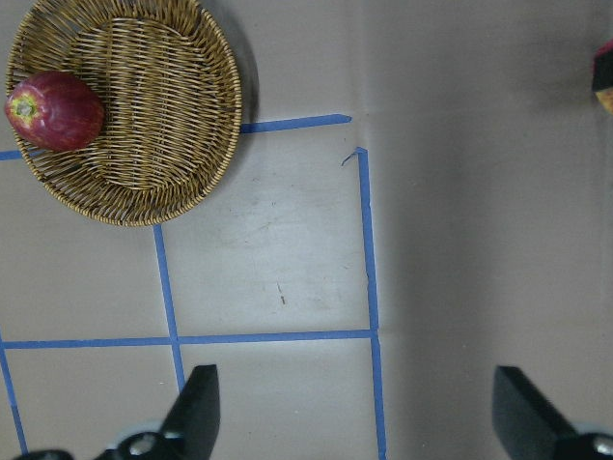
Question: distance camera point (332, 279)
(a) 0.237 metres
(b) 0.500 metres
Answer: b

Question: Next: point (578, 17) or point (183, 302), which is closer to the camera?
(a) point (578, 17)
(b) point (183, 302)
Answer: a

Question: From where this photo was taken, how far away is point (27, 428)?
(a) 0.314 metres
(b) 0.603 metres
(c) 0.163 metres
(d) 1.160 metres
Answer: b

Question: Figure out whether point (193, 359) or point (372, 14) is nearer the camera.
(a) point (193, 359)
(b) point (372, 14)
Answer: b

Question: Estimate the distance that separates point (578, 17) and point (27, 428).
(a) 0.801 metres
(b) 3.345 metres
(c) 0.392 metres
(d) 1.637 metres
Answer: a

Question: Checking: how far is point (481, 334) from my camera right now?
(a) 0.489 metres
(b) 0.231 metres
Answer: a

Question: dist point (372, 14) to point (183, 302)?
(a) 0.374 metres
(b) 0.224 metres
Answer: a

